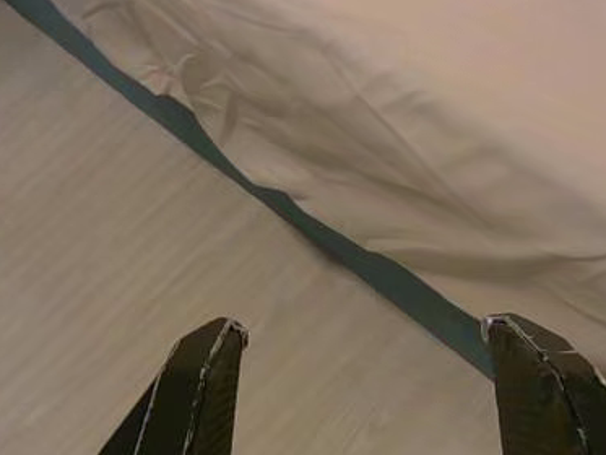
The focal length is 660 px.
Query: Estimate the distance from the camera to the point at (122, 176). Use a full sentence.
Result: The point at (122, 176) is at a depth of 103.9 centimetres.
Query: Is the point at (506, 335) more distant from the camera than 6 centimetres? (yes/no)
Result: Yes.
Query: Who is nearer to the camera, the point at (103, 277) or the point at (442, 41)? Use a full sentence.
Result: When the point at (103, 277) and the point at (442, 41) are compared by distance to the camera, the closer is the point at (442, 41).
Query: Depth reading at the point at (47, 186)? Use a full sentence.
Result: The depth of the point at (47, 186) is 108.3 centimetres.
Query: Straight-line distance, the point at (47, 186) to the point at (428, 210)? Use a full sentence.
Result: Taking depth into account, the point at (47, 186) and the point at (428, 210) are 81.4 centimetres apart.
